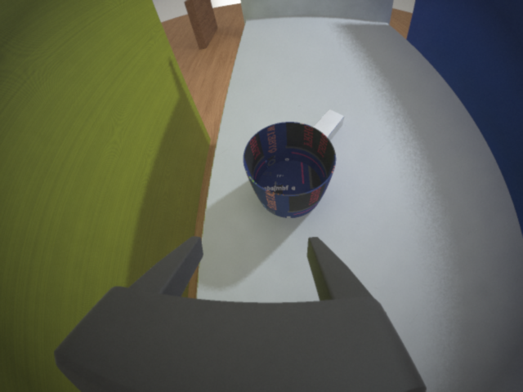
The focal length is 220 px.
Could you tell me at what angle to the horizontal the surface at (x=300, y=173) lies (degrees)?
0
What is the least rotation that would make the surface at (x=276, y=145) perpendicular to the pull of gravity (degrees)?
85
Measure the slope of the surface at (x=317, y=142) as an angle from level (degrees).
87
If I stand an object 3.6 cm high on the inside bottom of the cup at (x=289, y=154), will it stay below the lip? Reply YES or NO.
YES
